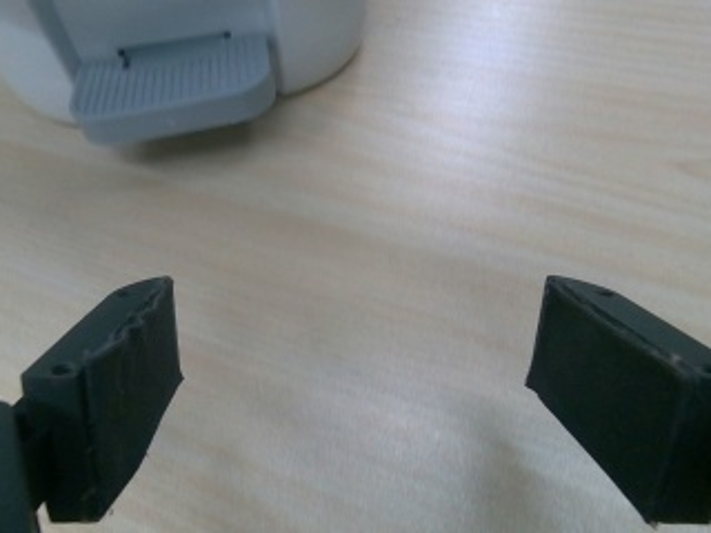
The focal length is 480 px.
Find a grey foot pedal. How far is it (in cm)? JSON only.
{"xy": [178, 87], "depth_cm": 15.9}
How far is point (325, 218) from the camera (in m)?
0.165
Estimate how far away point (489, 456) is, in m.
0.119
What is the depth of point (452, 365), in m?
0.133
